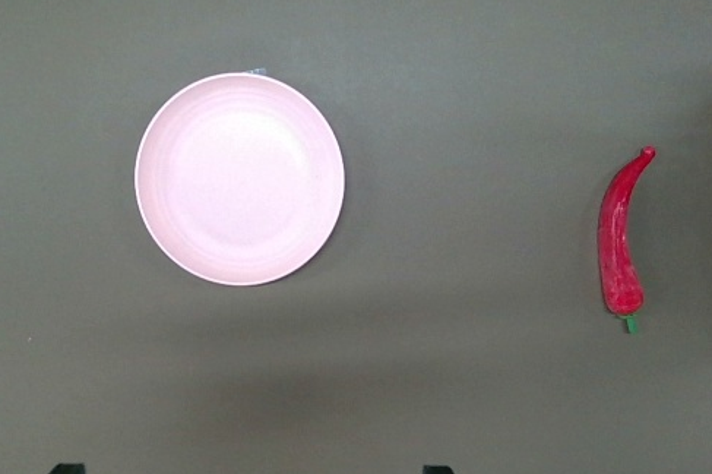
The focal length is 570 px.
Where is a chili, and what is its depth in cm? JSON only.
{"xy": [623, 240], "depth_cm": 52.8}
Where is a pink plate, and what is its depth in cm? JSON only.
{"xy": [239, 179], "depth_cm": 55.1}
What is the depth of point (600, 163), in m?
0.536
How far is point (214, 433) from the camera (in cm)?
59.3
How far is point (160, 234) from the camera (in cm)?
54.6
